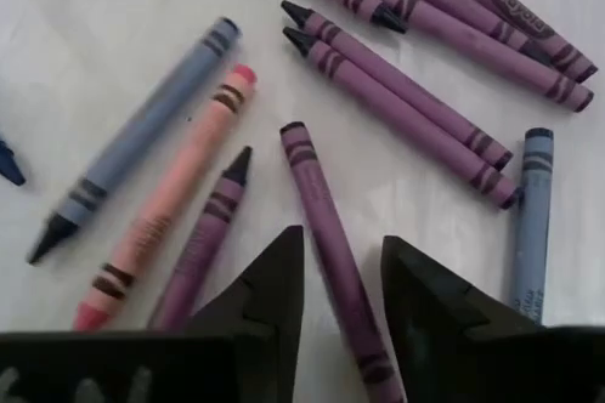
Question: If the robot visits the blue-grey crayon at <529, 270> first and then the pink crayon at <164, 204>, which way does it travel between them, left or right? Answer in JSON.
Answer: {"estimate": "left"}

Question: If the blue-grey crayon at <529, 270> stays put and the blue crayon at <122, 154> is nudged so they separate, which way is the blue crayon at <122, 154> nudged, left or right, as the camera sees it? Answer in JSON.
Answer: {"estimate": "left"}

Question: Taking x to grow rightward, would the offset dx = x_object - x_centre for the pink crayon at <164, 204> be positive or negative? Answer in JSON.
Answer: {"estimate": "negative"}

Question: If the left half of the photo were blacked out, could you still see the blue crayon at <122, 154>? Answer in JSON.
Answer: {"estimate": "no"}

